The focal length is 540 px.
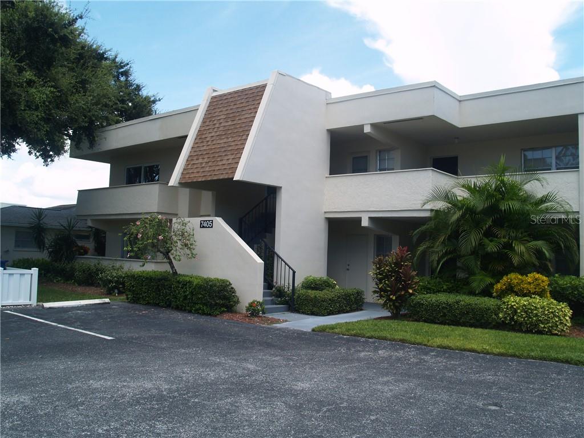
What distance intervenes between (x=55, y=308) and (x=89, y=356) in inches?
254

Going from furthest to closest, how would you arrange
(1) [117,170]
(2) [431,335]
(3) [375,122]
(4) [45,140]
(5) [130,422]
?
(1) [117,170] > (4) [45,140] > (3) [375,122] > (2) [431,335] > (5) [130,422]

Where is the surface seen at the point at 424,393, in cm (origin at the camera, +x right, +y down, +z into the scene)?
(173, 228, 697)

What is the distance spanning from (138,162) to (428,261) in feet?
41.7

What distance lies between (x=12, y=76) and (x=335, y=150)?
37.1 feet

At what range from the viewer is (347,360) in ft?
29.5

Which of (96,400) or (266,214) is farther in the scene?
(266,214)

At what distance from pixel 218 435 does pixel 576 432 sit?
3.76 metres

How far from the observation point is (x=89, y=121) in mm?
21703

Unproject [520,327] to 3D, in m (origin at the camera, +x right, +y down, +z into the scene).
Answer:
(5.00, 2.38, 11.71)

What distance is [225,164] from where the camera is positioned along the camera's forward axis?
608 inches

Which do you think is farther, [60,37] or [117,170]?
[117,170]

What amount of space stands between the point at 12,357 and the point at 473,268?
34.4 feet

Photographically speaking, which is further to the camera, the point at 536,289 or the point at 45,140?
the point at 45,140

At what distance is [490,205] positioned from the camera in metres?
13.7

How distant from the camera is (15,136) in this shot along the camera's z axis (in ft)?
63.0

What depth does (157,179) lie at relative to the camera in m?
22.1

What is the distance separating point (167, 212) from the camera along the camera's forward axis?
19.7 metres

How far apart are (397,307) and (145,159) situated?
13.6 m

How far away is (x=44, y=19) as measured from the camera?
19172 mm

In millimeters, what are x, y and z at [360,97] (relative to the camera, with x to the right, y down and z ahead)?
(2139, -3772, 16656)

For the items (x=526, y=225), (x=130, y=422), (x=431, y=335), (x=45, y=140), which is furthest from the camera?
(x=45, y=140)

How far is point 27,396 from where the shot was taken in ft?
21.5
